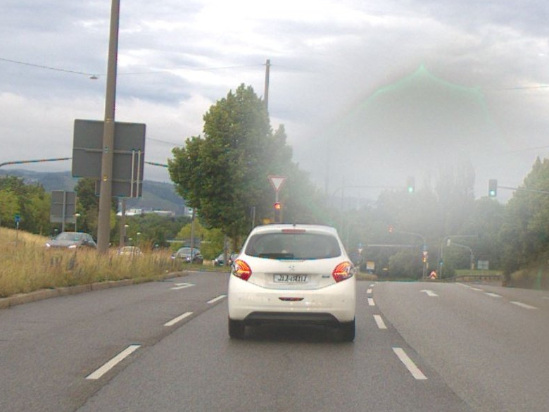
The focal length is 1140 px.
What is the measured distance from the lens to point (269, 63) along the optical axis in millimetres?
67073

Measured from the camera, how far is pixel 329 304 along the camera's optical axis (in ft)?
45.4

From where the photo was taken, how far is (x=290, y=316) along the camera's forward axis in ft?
45.1

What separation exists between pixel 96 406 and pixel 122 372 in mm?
1999

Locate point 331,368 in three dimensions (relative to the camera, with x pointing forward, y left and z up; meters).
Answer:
(11.56, -0.58, -1.58)

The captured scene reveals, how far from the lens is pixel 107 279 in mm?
28899

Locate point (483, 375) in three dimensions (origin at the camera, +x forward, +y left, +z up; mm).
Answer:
(11353, -2093, -1610)

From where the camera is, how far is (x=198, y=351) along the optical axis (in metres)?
13.0

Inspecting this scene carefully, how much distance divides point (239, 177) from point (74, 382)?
51673mm

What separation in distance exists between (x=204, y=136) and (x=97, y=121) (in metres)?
26.9

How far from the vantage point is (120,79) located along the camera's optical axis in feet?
120

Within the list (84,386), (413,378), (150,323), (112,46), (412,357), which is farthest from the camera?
(112,46)

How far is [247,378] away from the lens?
417 inches

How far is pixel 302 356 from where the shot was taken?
45.0ft

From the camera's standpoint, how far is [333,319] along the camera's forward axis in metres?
13.9

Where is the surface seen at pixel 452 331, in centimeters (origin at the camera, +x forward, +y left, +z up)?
(1634, -256, -172)

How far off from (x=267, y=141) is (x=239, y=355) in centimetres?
4862

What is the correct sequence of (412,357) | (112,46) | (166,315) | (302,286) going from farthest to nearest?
(112,46)
(166,315)
(302,286)
(412,357)

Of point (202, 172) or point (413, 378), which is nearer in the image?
point (413, 378)

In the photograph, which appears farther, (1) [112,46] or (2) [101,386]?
(1) [112,46]

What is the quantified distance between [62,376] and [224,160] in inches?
2017

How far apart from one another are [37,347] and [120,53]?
79.9ft

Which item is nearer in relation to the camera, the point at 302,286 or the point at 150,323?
the point at 302,286
